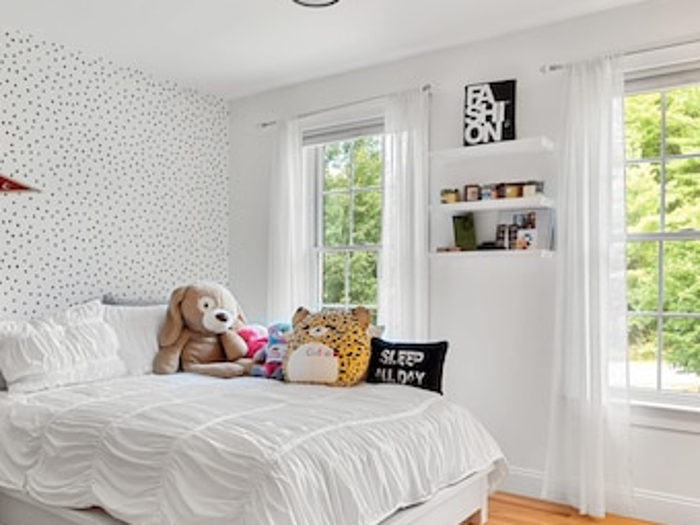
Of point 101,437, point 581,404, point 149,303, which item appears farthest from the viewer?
point 149,303

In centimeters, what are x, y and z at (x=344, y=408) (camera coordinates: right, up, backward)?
(-3, -57, -239)

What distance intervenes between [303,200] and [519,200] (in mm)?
1522

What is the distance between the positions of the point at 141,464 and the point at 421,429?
3.45 feet

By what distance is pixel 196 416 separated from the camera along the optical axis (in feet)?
7.11

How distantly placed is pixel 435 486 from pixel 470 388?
1211 mm

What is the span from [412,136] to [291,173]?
0.92 metres

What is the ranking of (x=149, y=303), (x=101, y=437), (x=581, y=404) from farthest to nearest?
(x=149, y=303) → (x=581, y=404) → (x=101, y=437)

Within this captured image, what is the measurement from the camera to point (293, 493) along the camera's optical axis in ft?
5.78

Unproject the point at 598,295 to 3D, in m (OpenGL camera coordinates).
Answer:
(1.20, -0.17, -3.12)

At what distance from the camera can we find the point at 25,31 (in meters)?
3.26

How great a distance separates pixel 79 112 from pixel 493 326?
2.67 metres

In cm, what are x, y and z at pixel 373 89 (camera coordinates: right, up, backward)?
(14, 107, -394)

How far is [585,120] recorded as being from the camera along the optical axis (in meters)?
3.19

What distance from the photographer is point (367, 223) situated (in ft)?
13.3

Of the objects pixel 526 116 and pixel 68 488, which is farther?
pixel 526 116

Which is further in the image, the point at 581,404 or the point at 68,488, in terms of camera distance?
the point at 581,404

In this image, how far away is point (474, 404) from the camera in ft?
11.5

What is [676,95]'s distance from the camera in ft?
10.4

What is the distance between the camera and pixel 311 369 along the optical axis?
2918mm

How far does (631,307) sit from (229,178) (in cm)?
281

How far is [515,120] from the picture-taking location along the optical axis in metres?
3.44

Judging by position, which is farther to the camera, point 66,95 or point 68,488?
point 66,95
